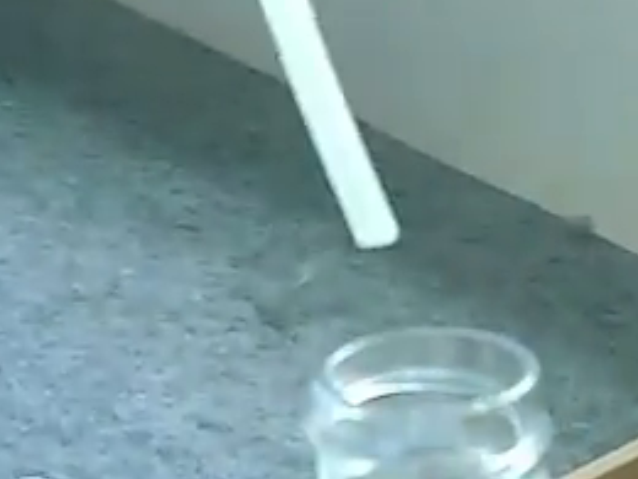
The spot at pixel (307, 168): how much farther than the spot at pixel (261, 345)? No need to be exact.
Looks like 13 cm.
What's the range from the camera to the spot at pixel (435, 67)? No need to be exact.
Maybe 56 cm.
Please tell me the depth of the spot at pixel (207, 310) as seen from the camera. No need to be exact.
Depth: 42 cm.
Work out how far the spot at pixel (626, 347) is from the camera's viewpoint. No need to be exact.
I'd estimate 43 cm.
